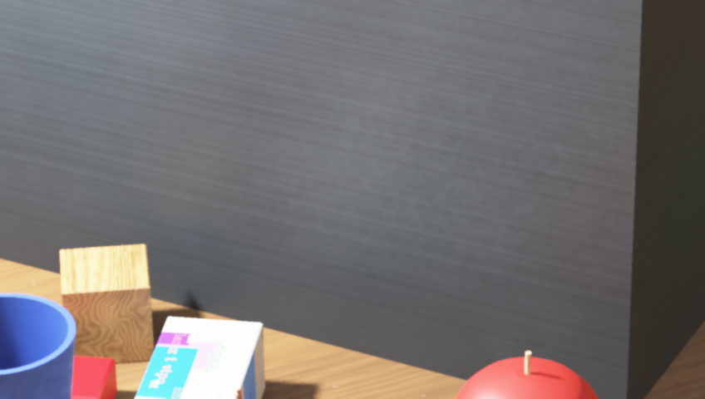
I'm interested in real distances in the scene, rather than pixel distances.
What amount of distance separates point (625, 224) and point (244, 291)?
0.213m

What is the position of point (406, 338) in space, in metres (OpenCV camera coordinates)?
(0.026, 0.065, 1.275)

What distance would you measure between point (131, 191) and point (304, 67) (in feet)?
0.428

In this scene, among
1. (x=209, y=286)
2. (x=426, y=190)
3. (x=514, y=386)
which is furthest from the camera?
(x=209, y=286)

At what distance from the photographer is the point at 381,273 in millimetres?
1266

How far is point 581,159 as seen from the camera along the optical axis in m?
1.185

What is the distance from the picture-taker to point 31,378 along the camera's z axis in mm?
1126

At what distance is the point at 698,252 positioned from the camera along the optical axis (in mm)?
1281

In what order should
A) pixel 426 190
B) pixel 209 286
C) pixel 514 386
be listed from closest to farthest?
pixel 514 386 < pixel 426 190 < pixel 209 286

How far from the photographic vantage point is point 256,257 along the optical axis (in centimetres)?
129.7

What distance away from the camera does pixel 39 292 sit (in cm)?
134.7

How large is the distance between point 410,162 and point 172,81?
125mm

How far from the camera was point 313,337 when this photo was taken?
130.2 centimetres

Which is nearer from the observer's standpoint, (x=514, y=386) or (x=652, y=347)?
(x=514, y=386)

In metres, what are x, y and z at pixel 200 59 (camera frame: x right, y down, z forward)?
(-0.070, -0.065, 1.260)

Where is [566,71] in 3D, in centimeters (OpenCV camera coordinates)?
(9.2, -5.5, 116.9)

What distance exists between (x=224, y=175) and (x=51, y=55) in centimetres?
10.3

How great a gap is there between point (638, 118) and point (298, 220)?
0.625ft

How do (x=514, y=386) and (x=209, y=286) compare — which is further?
(x=209, y=286)

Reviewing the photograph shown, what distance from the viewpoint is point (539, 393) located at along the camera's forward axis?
1.143 m

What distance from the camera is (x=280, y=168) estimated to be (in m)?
1.266

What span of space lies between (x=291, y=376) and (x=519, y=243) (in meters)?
0.133
